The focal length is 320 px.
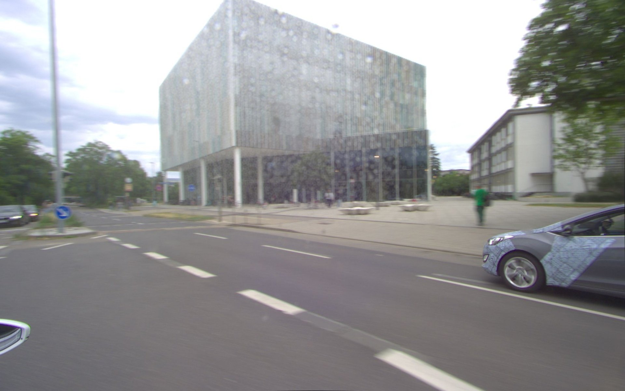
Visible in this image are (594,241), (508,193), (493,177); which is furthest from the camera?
(493,177)

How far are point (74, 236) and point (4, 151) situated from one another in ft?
249

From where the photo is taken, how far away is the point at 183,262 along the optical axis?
8.09m

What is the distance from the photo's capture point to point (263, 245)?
36.3 ft

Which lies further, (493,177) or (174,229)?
(493,177)

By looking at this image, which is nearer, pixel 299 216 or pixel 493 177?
pixel 299 216

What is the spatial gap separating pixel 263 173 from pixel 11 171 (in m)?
54.4

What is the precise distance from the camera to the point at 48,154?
2694 inches

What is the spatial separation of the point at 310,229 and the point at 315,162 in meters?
16.4

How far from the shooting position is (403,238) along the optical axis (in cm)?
1210

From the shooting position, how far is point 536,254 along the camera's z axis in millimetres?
5002

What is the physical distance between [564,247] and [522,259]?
0.72 metres

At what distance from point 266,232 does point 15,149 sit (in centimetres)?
7801

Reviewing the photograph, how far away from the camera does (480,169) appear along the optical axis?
223 feet

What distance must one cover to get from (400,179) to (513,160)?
47.9 feet

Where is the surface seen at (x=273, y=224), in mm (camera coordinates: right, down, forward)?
(-2323, 1279, 18730)

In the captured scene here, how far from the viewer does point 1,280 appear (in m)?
6.40

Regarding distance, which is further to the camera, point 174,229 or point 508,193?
point 508,193

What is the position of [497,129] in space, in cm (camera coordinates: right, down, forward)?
(2944, -1095, 5083)

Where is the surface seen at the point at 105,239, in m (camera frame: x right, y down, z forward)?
(-8.55, 1.51, 13.16)

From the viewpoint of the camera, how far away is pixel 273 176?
5483 cm

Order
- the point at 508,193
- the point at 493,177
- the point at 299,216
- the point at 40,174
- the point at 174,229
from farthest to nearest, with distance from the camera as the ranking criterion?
the point at 40,174 > the point at 493,177 > the point at 508,193 > the point at 299,216 > the point at 174,229

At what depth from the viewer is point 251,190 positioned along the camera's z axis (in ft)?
226
